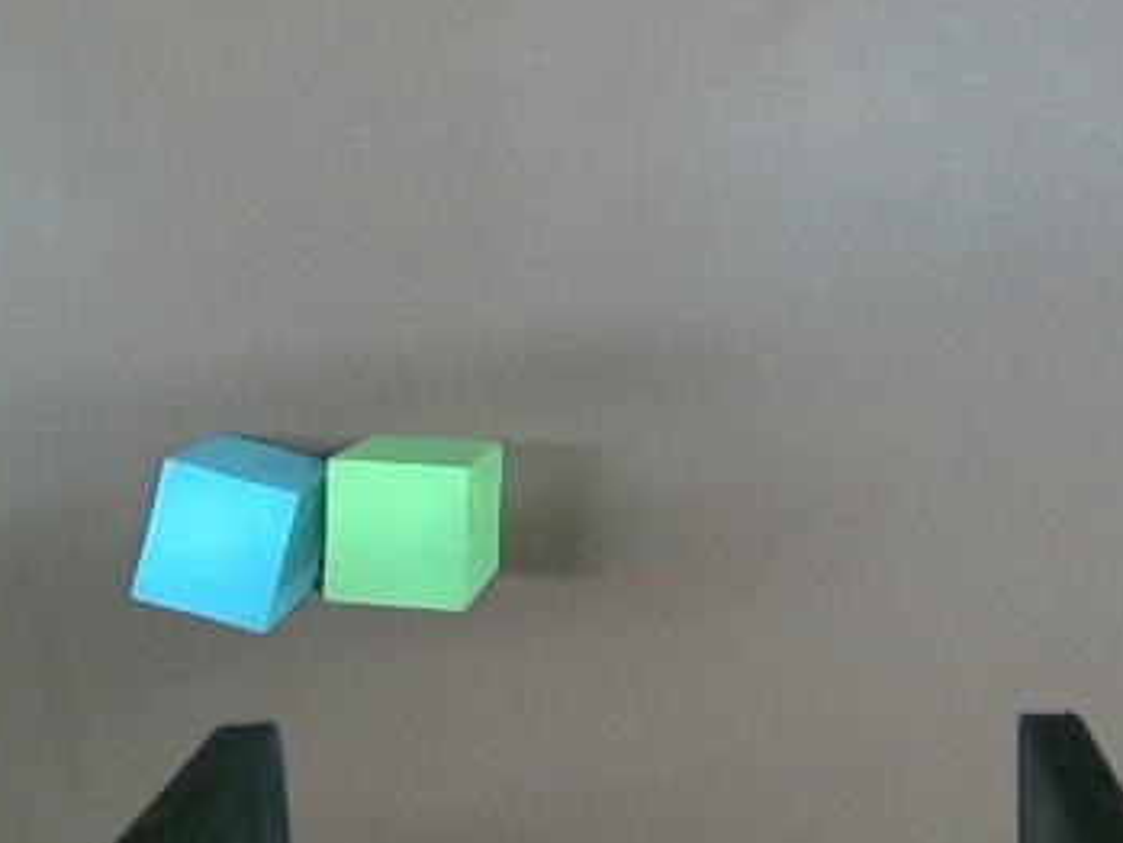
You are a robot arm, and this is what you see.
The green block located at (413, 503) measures 7.1 cm across.
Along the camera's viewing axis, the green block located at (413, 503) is 51.1 cm out.
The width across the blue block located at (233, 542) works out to 7.0 cm.
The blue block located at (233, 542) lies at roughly 51.5 cm from the camera.
